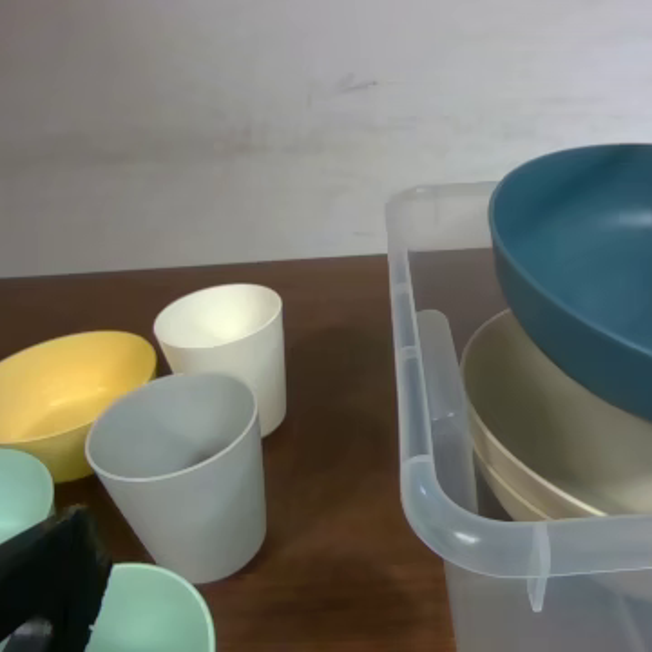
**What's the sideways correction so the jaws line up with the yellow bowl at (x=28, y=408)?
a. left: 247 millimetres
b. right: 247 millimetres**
a. left: 247 millimetres

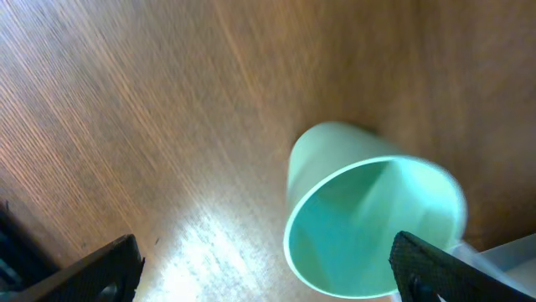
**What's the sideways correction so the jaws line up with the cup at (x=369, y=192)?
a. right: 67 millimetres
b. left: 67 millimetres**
a. right: 67 millimetres

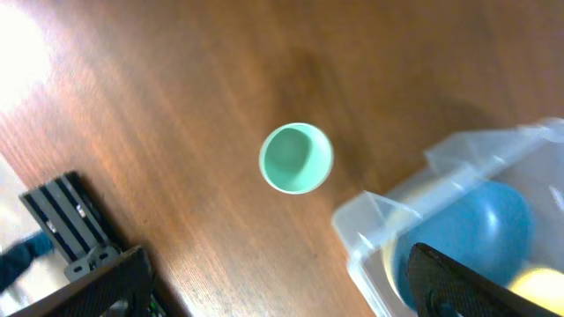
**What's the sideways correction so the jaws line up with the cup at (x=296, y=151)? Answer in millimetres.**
right: 17 millimetres

